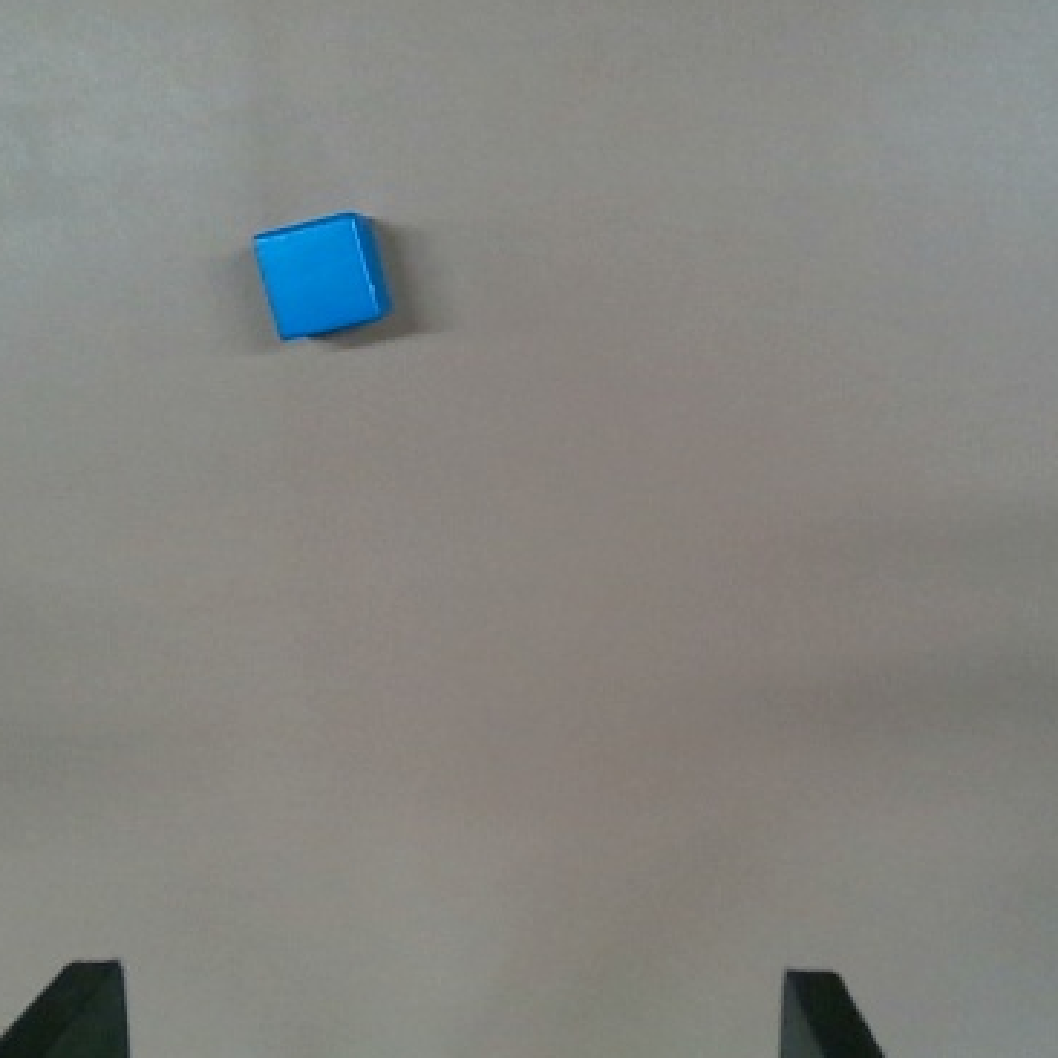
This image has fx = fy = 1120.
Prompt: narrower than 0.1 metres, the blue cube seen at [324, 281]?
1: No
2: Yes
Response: 2

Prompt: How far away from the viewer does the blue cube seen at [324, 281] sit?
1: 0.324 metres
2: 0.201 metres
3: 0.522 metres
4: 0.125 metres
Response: 3

